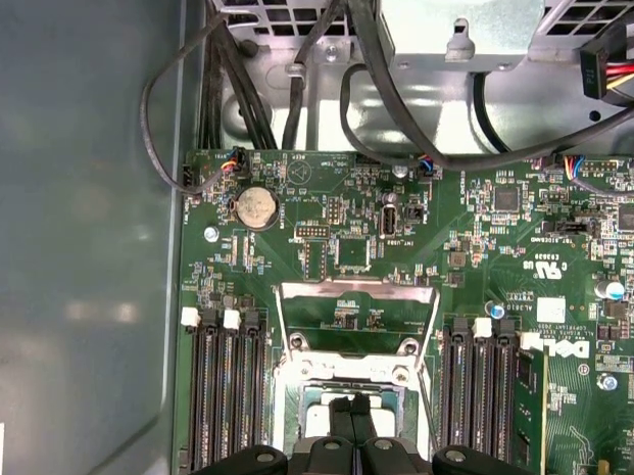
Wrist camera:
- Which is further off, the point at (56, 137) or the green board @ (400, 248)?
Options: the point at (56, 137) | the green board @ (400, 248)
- the green board @ (400, 248)
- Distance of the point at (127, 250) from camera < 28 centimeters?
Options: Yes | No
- Yes
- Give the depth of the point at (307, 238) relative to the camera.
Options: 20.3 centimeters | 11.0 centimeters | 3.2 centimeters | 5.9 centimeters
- 20.3 centimeters
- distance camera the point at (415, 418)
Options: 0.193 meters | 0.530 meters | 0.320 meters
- 0.193 meters
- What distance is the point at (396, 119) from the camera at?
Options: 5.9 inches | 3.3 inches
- 5.9 inches
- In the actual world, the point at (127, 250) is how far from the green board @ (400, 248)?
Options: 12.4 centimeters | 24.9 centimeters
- 12.4 centimeters
